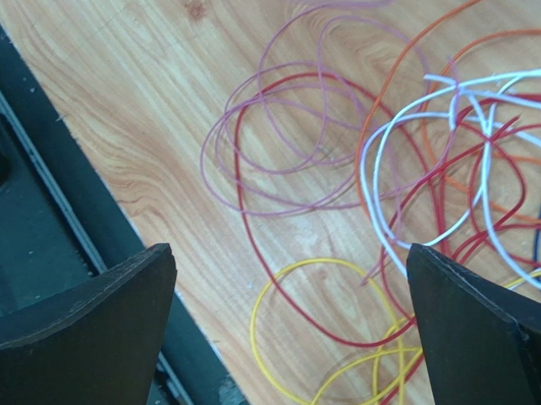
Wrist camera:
**what is distance of the surface at <374, 100> to the camera**
241 mm.

**What's the depth to the surface at <474, 179>?**
219 mm.

**Find the distance between the surface at <148, 354> and the camera.**
124 mm.

**What's the 3D distance the surface at <413, 25> to the surface at <319, 164>?**
94 mm.

**Estimate depth: the surface at <413, 25>.**
242 mm.

**Say the depth of the surface at <319, 164>.**
245 mm.

**Depth reading at the surface at <216, 81>?**
272 mm.

**The surface at <295, 315>: less than 600 mm from camera? True or false?**
True.

